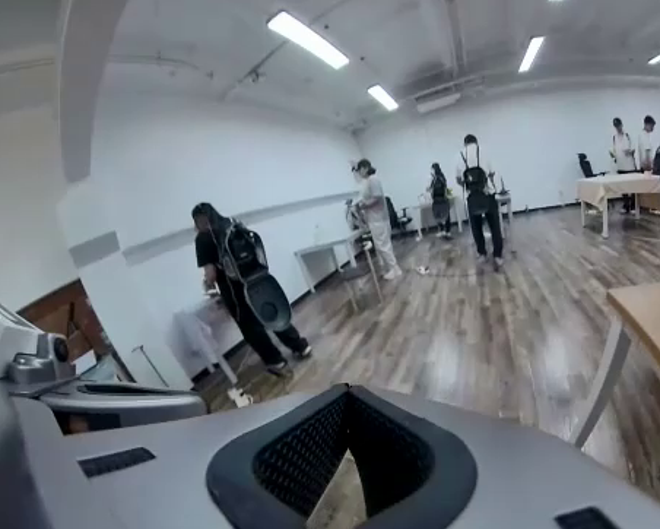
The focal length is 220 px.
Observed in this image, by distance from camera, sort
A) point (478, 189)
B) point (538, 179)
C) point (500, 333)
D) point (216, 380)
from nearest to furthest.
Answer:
point (500, 333) → point (216, 380) → point (478, 189) → point (538, 179)

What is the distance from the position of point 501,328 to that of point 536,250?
1751 millimetres

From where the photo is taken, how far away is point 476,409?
82.8 centimetres

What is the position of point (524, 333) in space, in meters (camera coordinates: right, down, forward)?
(1.313, 0.459, 1.120)

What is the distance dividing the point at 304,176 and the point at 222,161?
4.694 ft

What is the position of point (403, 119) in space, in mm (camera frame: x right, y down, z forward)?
(1616, -3352, 4392)

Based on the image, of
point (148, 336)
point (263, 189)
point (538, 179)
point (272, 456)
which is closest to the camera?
point (272, 456)

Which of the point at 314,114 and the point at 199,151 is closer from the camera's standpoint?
the point at 199,151

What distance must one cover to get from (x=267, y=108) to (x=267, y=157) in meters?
0.85

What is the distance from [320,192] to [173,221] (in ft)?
8.12

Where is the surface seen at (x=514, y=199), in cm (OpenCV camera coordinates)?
(399.2, -149.5, 380.3)

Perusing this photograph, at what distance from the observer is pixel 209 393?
1668 millimetres

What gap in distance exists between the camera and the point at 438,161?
4.35m

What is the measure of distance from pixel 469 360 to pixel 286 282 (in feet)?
7.97

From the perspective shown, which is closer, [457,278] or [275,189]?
[457,278]

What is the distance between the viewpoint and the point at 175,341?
180.9 cm

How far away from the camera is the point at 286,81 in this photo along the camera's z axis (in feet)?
8.77

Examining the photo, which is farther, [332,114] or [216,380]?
[332,114]

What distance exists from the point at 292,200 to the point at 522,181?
4702 millimetres

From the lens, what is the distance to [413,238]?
4672mm

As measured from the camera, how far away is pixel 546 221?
9.574 ft

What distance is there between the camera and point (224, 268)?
4.851 ft

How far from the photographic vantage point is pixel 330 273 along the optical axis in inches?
154.81
